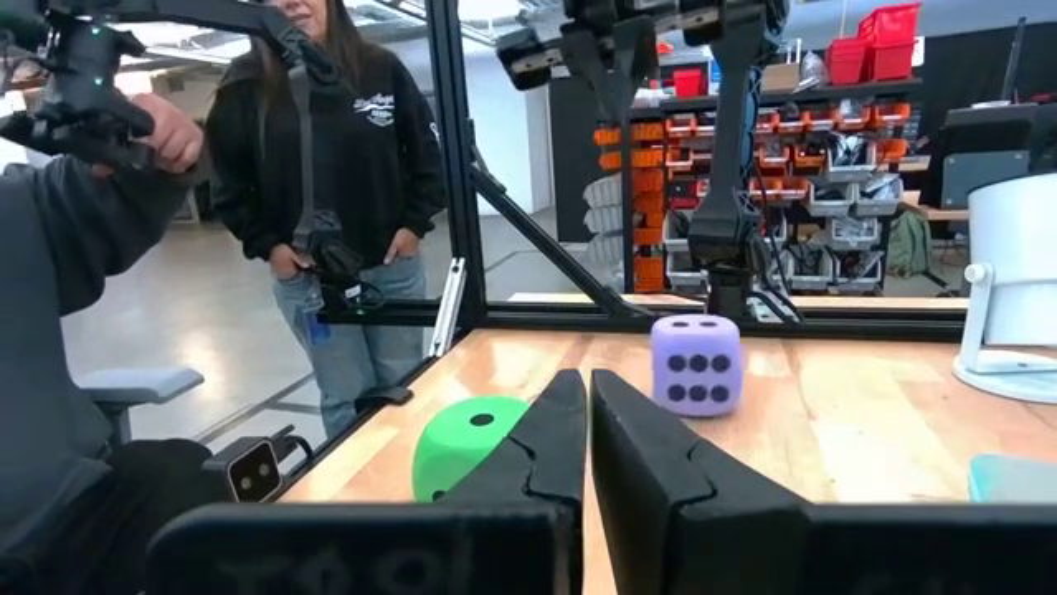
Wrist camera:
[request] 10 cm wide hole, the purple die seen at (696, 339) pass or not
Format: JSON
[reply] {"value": true}
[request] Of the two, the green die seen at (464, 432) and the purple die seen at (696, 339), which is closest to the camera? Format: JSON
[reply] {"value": "green die"}
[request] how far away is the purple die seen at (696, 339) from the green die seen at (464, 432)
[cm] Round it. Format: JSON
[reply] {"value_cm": 25}
